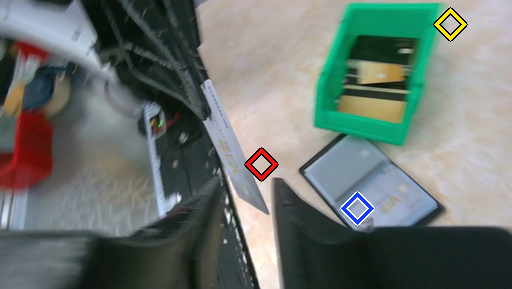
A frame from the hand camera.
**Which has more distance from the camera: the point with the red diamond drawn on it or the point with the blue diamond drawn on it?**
point with the red diamond drawn on it

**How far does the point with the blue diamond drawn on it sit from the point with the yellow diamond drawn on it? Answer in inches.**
12

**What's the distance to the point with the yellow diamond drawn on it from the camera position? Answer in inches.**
15

